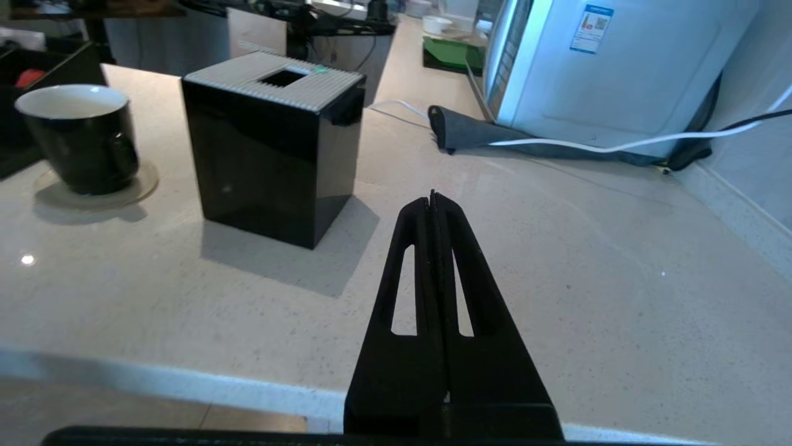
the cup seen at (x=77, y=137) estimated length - 12.0 cm.
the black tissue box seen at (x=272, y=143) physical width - 16.9 cm.
